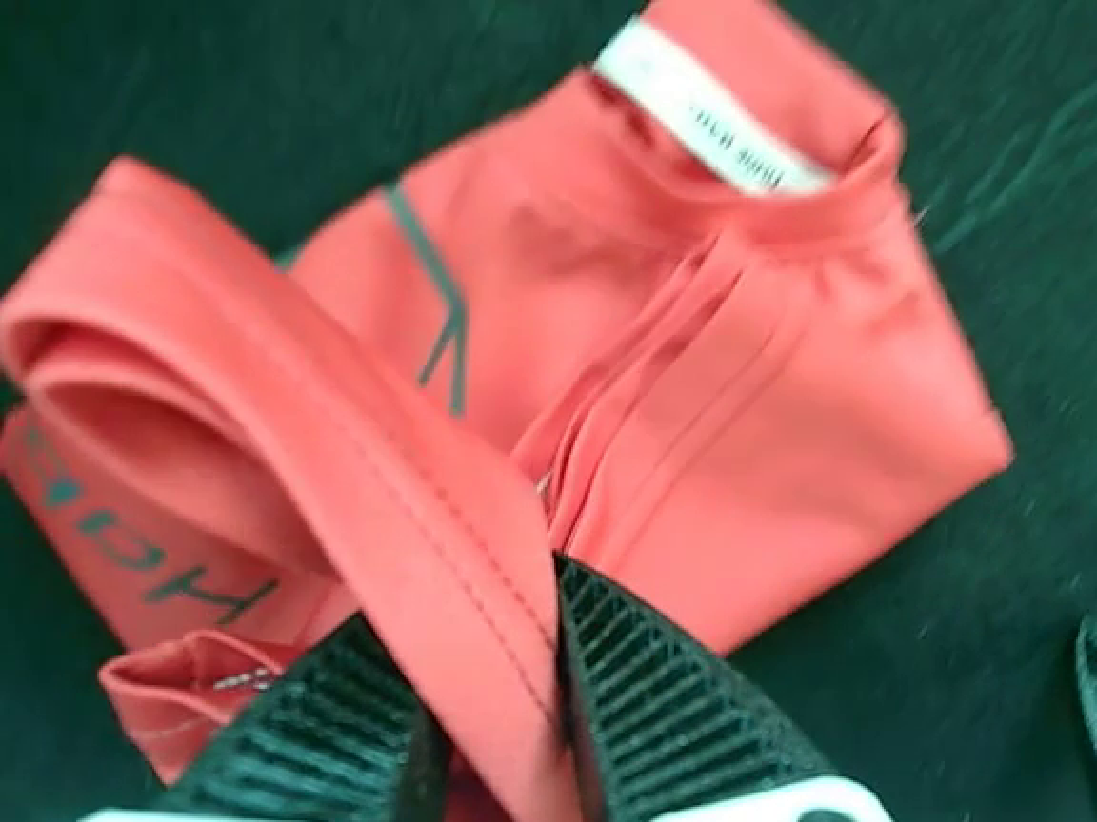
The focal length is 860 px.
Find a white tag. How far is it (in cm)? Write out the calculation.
Position in the image: (654, 71)
Opposite edges: (614, 39), (796, 193)
Apparent size = sqrt((796 - 614)**2 + (193 - 39)**2) = 238 px
True size ~ 5.2 cm
Distance from the camera = focal length * true size / apparent size = 860 * 5.2 / 238 = 18.8 cm
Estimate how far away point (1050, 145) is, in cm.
20.2
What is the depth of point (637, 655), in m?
0.10
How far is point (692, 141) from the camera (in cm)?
18.8
